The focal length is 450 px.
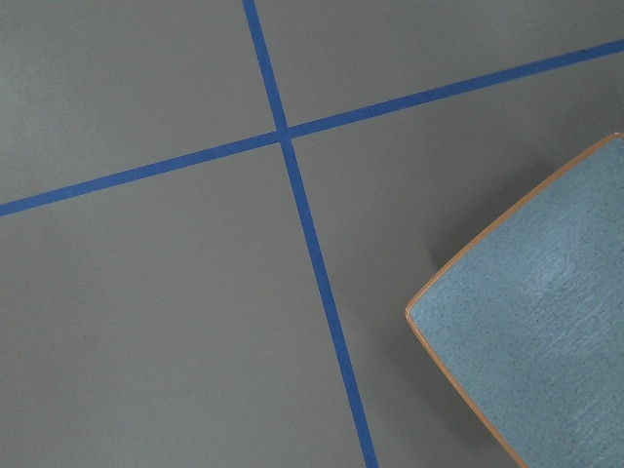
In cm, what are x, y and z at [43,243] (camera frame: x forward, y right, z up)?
(38.7, -23.0, -0.6)

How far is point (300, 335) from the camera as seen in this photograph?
38.3cm

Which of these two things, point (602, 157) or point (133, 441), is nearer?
point (602, 157)

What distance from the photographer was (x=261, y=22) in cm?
39.1

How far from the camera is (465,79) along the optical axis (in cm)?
38.8

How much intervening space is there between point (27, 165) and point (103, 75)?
10.1 cm

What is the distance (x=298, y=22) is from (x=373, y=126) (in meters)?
0.111

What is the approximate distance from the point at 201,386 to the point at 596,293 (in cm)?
31.9

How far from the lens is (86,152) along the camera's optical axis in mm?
389

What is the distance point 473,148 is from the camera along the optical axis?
386 millimetres

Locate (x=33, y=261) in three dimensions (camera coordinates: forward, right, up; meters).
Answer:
(0.386, -0.238, -0.022)

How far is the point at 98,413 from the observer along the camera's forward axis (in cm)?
38.2

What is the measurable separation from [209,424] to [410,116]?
1.025 ft

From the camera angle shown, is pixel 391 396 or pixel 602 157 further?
pixel 391 396

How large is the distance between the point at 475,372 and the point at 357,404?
105mm

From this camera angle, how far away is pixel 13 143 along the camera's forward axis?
389 millimetres

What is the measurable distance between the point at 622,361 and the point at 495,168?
0.174 m

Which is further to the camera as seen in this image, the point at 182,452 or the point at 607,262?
the point at 182,452

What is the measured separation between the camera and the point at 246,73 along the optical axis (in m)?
0.390

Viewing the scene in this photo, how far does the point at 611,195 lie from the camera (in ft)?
1.083

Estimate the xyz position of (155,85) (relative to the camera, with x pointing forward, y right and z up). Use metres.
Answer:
(0.390, -0.135, 0.130)
